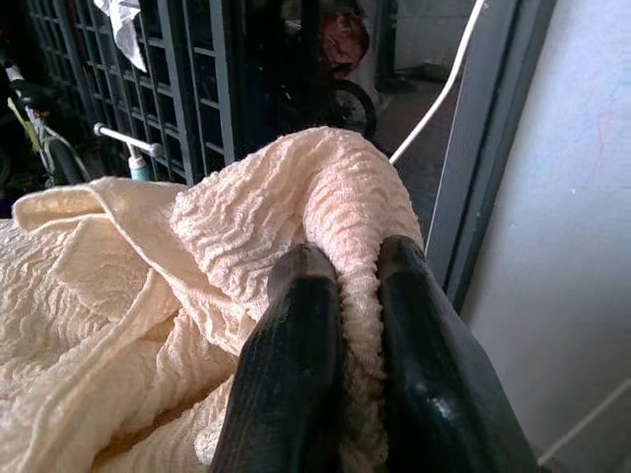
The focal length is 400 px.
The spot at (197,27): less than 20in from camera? No
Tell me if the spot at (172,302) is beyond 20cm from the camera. No
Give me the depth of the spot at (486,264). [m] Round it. 0.79m
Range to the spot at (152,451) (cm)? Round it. 9cm
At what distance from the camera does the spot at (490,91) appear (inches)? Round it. 24in
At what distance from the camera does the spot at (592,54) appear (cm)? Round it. 56cm
